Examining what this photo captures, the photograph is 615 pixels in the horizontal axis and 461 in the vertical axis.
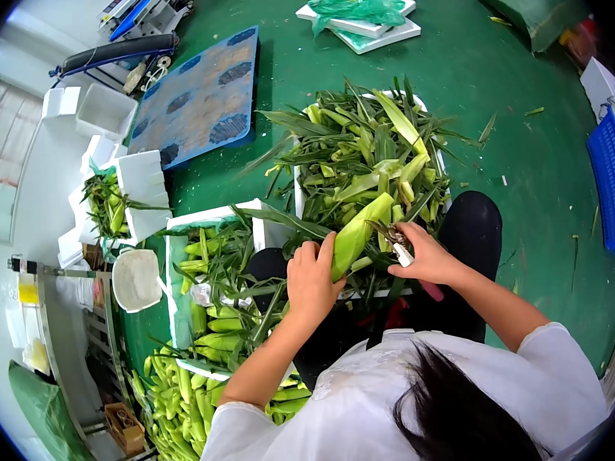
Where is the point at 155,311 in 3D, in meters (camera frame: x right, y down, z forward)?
(-0.989, 0.532, 1.241)

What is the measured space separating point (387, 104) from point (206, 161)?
3.435 feet

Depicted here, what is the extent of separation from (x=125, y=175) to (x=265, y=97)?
859 mm

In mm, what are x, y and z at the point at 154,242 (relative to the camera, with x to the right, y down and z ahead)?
(-1017, 82, 1337)

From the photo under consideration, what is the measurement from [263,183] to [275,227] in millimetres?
346

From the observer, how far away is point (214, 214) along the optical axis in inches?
31.07

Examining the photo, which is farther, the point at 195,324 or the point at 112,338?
the point at 112,338

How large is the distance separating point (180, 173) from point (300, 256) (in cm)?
126.1

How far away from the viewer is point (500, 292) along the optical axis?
0.914 feet

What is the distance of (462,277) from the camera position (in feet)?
1.025

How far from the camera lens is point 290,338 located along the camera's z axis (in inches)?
14.21

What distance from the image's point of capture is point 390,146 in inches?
21.41

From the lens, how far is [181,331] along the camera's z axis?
2.618 feet

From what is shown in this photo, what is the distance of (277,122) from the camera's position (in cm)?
69.0

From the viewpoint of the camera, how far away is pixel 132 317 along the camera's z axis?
52.68 inches

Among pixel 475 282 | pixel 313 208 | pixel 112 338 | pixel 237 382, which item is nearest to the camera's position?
pixel 475 282

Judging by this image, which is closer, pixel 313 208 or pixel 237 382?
pixel 237 382

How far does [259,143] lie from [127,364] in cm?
213.1

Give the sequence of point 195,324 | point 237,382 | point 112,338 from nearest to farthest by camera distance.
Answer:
point 237,382 → point 195,324 → point 112,338

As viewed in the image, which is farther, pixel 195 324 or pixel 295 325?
pixel 195 324

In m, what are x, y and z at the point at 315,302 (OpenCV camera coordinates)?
(0.013, 0.117, 0.372)

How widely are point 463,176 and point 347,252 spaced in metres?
0.752

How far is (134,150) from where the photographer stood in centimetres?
139.8
